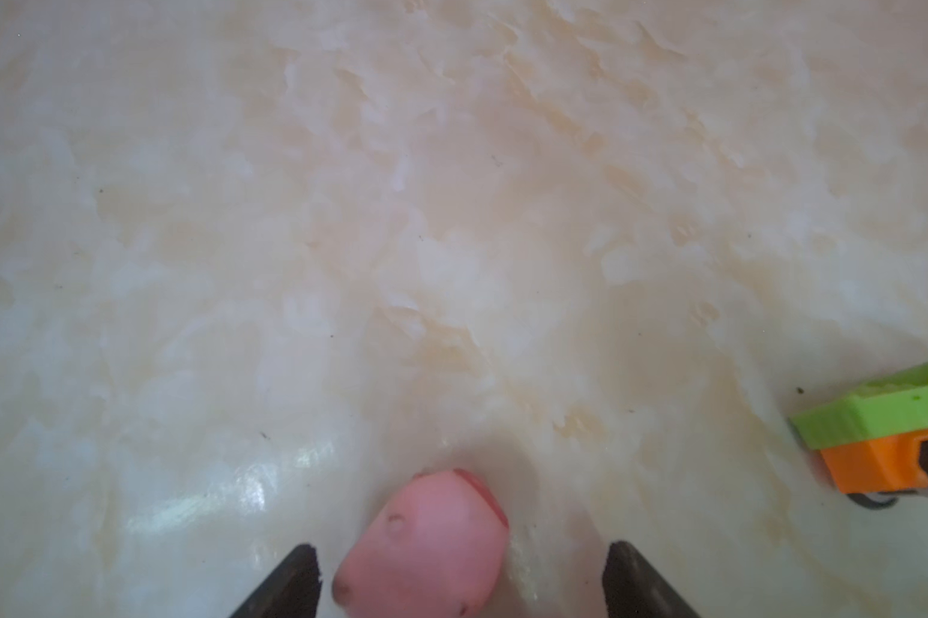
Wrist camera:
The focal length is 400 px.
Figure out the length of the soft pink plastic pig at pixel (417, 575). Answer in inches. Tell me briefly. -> Somewhere around 1.7 inches.
